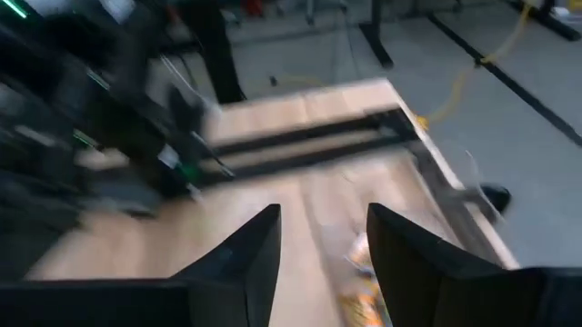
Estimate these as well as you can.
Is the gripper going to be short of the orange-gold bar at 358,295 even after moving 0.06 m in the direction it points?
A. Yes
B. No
A.
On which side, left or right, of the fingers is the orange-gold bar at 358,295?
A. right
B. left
A.
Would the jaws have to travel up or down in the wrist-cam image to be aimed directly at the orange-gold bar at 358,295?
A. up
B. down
B.
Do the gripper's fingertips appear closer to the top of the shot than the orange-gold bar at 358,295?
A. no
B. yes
B.
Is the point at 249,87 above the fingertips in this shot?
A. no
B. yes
B.
